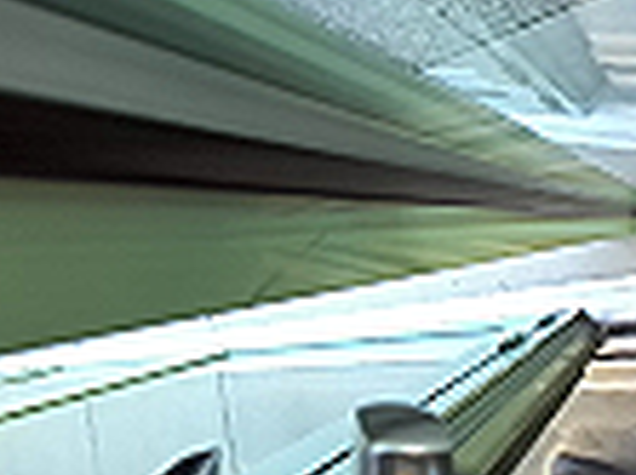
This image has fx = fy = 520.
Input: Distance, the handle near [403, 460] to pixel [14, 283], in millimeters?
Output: 97
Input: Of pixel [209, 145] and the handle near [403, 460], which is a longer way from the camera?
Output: pixel [209, 145]
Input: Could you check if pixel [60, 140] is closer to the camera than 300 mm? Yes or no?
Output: yes
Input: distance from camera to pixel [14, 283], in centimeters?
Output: 11.7
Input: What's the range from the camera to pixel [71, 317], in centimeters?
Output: 12.3
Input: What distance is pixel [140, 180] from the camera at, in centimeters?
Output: 13.7
